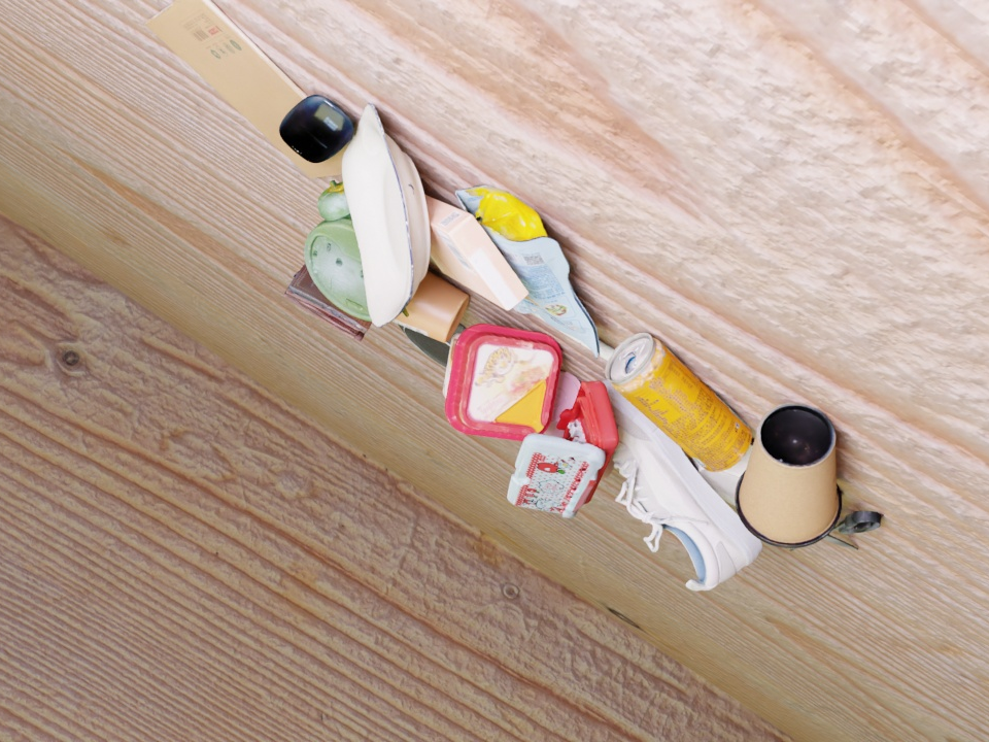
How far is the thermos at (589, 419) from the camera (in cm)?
112.8
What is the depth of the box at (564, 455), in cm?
98.0
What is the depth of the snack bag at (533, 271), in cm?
81.6
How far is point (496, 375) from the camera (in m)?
0.961
